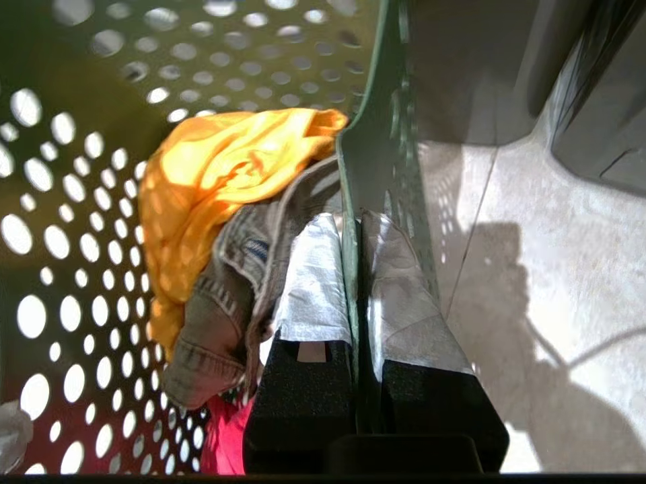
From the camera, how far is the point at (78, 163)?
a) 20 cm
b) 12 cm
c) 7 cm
a
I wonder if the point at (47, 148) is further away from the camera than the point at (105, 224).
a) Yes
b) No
b
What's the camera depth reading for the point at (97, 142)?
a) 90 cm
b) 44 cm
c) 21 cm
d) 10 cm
c
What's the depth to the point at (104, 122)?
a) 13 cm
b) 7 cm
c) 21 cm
c
